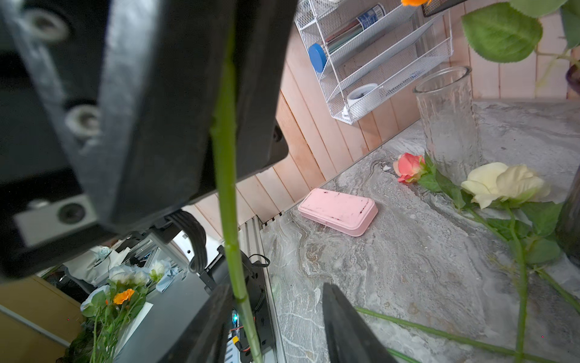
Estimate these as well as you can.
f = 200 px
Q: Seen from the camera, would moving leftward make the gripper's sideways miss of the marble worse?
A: yes
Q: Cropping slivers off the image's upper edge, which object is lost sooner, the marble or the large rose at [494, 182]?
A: the large rose
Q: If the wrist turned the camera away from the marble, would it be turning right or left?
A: left
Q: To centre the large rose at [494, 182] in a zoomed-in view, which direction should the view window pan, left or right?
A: right
